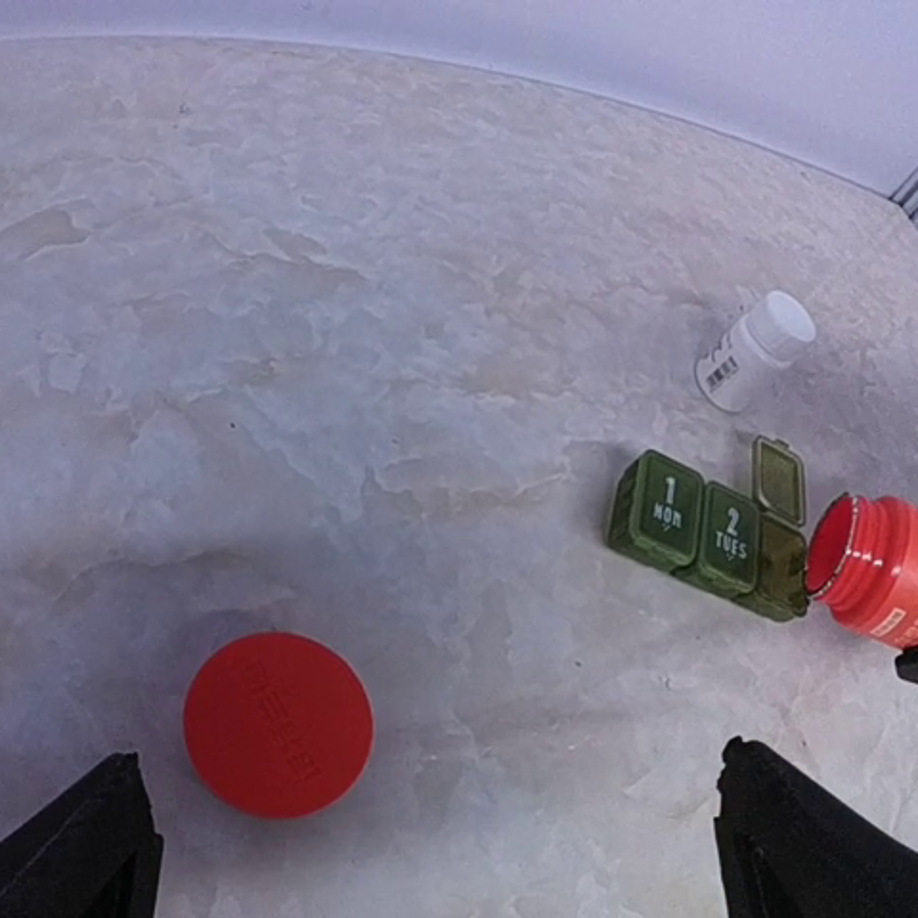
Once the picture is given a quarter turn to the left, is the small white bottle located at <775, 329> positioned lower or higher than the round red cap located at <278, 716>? higher
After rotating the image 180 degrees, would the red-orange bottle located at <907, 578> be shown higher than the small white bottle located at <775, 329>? yes
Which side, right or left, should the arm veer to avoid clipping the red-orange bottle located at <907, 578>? left
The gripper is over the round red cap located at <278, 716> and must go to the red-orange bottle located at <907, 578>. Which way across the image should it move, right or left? right
